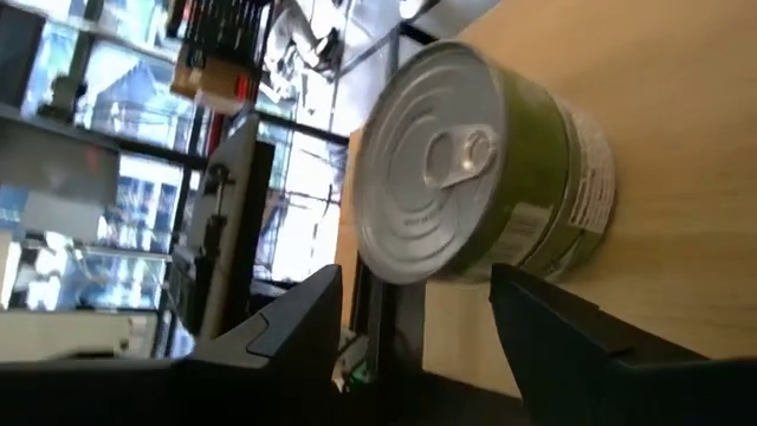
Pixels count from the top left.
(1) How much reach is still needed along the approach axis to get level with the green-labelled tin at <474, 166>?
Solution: 2.1 cm
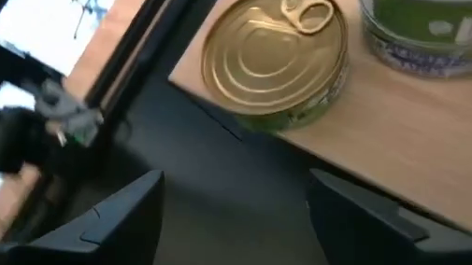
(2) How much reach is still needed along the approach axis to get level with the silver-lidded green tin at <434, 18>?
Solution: 3.1 cm
